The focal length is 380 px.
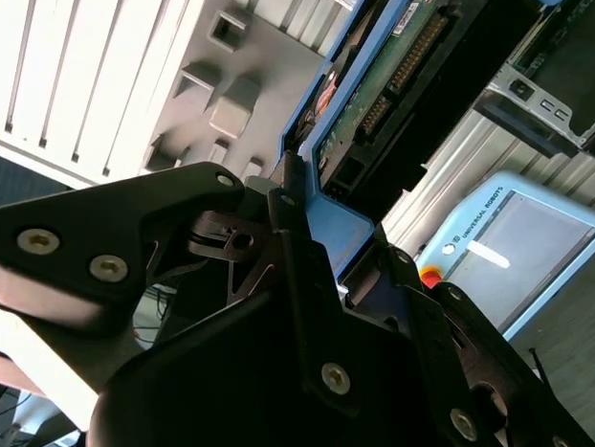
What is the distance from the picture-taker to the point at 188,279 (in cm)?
132.5

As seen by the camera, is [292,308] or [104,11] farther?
[104,11]

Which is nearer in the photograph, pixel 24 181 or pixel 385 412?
pixel 385 412

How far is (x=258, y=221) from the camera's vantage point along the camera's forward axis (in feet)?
0.364

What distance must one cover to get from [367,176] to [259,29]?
338 mm

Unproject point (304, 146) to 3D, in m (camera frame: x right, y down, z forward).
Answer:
(0.003, -0.034, 0.166)

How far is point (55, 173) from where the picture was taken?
1.592ft

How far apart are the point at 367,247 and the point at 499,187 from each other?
15.64 inches

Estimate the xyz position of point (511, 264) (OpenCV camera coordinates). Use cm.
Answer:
(30.3, 5.8, 53.3)

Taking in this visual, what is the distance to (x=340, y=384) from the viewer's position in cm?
6.5

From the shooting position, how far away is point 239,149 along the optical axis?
0.463 meters

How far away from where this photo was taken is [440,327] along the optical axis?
0.308ft

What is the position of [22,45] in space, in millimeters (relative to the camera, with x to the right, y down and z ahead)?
(-301, -195, 410)

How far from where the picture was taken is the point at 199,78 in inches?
15.35

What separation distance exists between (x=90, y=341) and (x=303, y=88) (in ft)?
1.333

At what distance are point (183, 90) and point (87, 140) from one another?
5.84 inches

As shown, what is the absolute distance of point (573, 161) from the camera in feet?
1.605

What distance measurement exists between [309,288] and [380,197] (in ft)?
0.204

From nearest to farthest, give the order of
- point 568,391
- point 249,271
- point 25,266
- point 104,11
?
point 25,266 < point 249,271 < point 104,11 < point 568,391

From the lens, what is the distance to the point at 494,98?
30.7 centimetres

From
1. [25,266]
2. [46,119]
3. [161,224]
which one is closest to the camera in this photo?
[25,266]

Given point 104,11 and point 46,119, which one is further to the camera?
point 46,119
